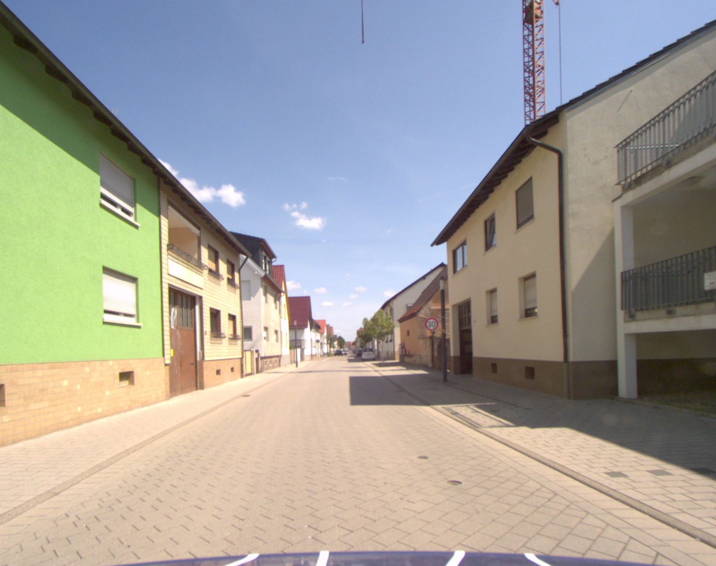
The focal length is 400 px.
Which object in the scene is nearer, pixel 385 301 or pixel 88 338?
pixel 88 338

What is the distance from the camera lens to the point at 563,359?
35.3 feet

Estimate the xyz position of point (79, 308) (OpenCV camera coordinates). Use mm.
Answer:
(-6252, 552, 8489)

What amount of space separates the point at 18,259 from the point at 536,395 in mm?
12602

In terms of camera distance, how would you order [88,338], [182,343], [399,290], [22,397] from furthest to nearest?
[399,290] → [182,343] → [88,338] → [22,397]

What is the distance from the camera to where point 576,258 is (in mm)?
10569

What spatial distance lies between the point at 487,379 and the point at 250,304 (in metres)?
17.8

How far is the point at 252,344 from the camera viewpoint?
91.2 ft

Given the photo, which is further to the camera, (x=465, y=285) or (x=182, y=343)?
(x=465, y=285)

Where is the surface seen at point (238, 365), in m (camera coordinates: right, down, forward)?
(-6.67, 4.53, 21.24)

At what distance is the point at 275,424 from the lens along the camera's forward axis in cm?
855

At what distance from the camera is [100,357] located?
901 centimetres

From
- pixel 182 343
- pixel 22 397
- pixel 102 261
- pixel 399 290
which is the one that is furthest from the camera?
pixel 399 290

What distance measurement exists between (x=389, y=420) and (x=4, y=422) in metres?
7.16

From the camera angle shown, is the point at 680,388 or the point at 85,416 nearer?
the point at 85,416

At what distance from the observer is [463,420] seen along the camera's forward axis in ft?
27.7

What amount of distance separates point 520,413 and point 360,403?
4285 millimetres

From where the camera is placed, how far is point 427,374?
20.6 metres

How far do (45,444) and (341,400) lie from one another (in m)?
7.47

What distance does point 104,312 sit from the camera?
9.57 m

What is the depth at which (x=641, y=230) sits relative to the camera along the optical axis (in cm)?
1066

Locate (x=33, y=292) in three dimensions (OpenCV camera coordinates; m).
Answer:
(-6.18, 0.17, 7.18)

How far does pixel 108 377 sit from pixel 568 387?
11468 millimetres
